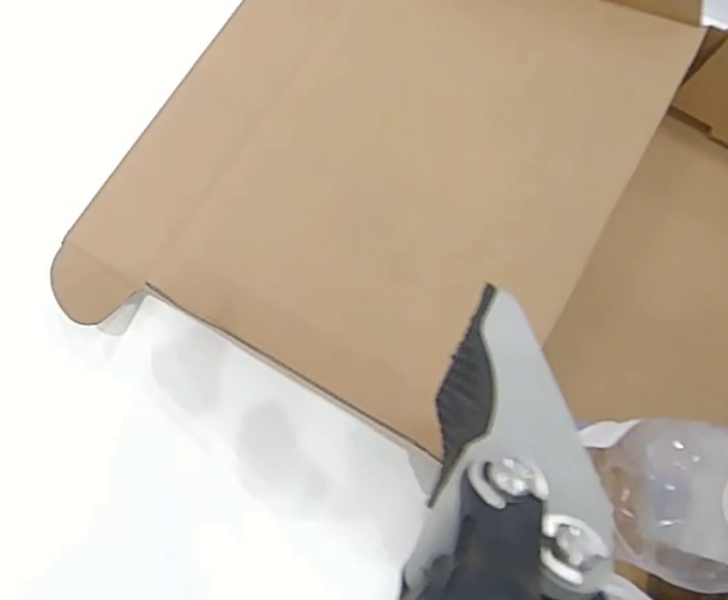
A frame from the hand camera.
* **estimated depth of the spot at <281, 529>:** 390 millimeters
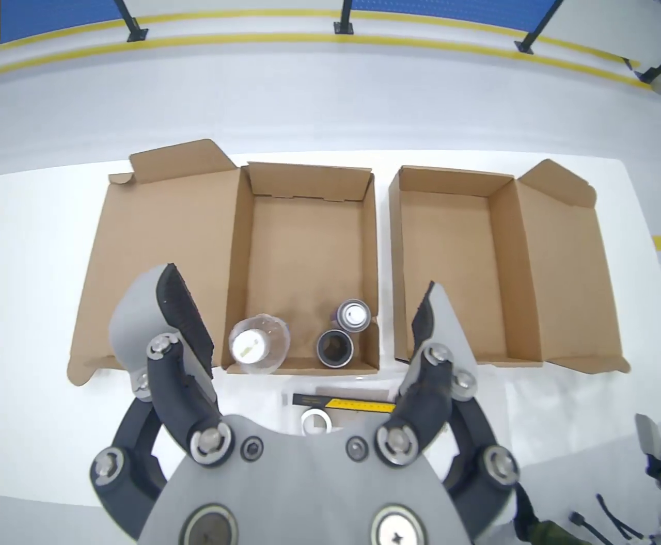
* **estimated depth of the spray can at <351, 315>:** 318 millimeters
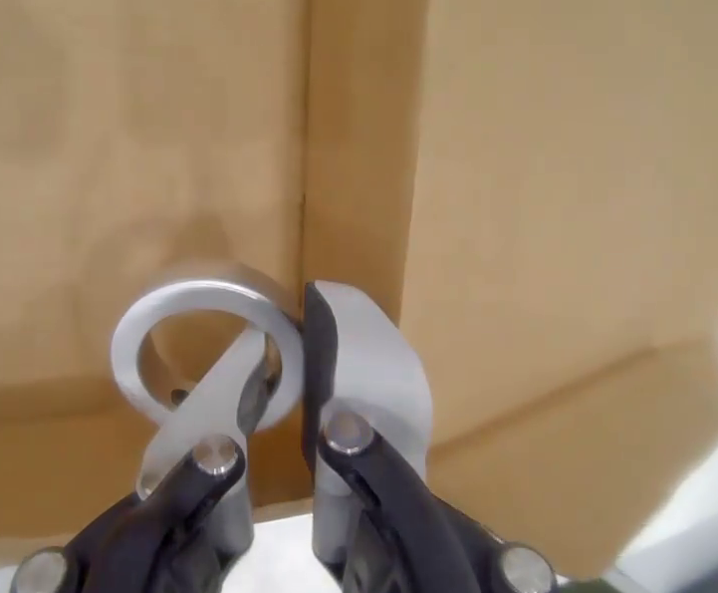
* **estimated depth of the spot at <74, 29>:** 133 millimeters
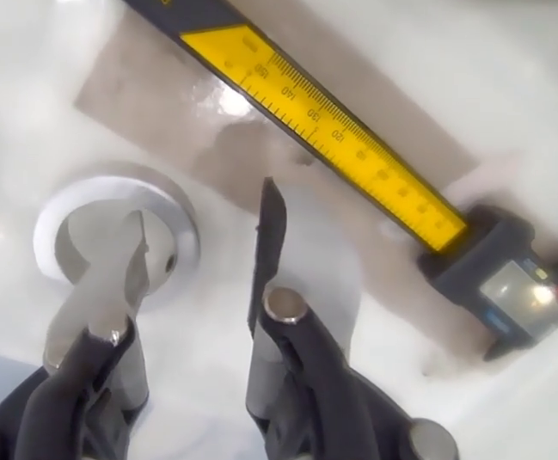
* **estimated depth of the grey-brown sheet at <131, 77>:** 111 millimeters
